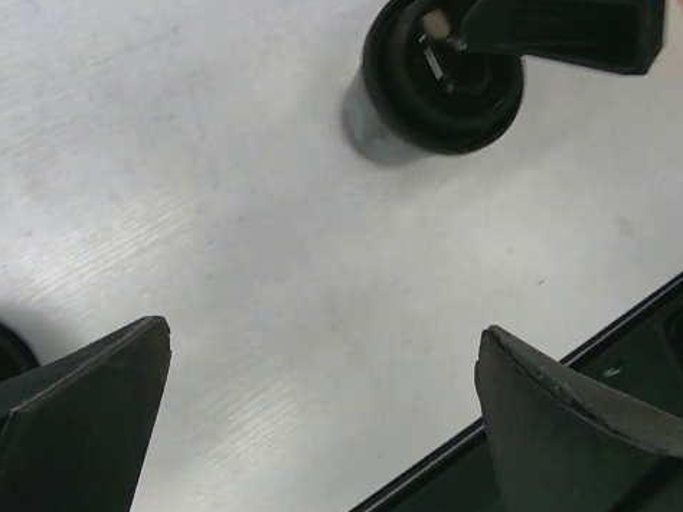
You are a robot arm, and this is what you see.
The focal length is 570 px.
How far is it from the spot at pixel x=538, y=297 over to the spot at pixel x=192, y=436?
[A] 13 cm
[B] 7 cm
[C] 25 cm

[C] 25 cm

How far is it from the spot at pixel x=613, y=170 over to the spot at pixel x=572, y=343?
[A] 47 cm
[B] 14 cm
[C] 7 cm
[D] 25 cm

[B] 14 cm

How far is it from the spot at pixel x=336, y=97 over to the spot at pixel x=100, y=9?
[A] 30 cm
[B] 15 cm

[B] 15 cm

depth from camera for the spot at pixel x=572, y=343
[A] 41 cm
[B] 24 cm

[A] 41 cm

Tell me how far into the scene the spot at pixel x=192, y=436 sits, measured from the camera.
[A] 33 cm
[B] 8 cm
[C] 68 cm
[D] 16 cm

[A] 33 cm

I'd like the distance from the camera to the spot at pixel x=336, y=97.
[A] 37 cm
[B] 18 cm

[A] 37 cm

Can you tell me whether the spot at pixel x=613, y=170 or the spot at pixel x=100, y=9 is closer to the camera?
[A] the spot at pixel x=613, y=170
[B] the spot at pixel x=100, y=9

[B] the spot at pixel x=100, y=9

is the spot at pixel x=538, y=297 further away than 53 cm from cam
[A] No
[B] Yes

[A] No

